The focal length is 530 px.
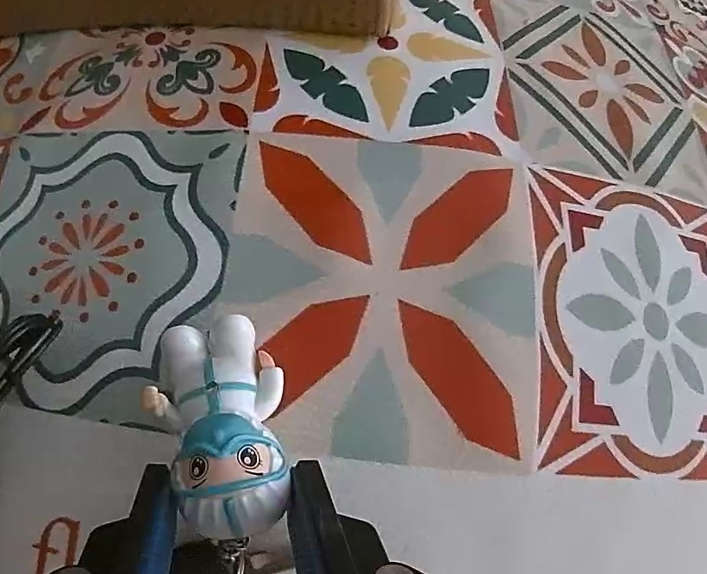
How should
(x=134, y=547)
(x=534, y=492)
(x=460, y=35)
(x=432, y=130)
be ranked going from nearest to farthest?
(x=134, y=547)
(x=534, y=492)
(x=432, y=130)
(x=460, y=35)

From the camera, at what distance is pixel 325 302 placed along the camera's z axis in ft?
0.479

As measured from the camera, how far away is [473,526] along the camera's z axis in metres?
0.126

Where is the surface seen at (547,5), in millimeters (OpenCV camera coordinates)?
(93, -126, 205)

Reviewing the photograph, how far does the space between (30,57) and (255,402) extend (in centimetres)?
18.4

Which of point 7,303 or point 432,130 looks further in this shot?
point 432,130

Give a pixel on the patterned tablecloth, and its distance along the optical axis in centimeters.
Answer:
[395,267], 15.1 centimeters

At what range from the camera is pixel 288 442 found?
5.18 inches

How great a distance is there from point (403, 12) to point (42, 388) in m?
0.190

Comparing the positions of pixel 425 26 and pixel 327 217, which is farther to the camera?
pixel 425 26

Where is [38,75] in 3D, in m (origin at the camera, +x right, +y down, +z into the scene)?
(-0.123, -0.092, 0.179)

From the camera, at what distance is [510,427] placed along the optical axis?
13.6cm

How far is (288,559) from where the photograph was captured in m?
0.120

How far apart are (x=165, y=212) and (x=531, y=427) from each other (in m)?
0.124

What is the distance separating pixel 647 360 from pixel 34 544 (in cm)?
18.8

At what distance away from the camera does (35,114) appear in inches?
6.65

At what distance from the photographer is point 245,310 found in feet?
0.473

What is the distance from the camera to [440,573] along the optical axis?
0.397ft
